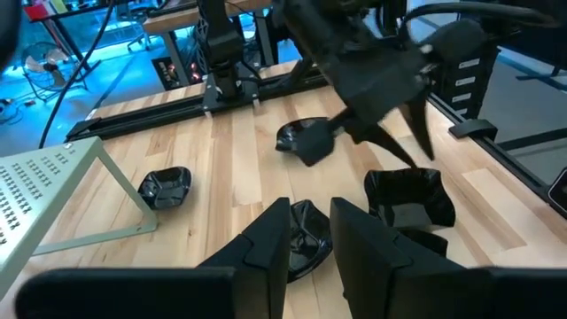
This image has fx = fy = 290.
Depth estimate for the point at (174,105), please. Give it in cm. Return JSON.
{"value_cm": 66.7}
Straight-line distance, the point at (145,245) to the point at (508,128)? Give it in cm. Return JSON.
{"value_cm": 203.6}
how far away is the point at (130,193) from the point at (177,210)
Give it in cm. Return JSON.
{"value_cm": 8.1}
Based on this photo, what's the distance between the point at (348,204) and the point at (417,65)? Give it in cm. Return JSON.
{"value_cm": 16.5}
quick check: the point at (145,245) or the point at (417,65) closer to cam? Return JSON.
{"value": "point at (417,65)"}
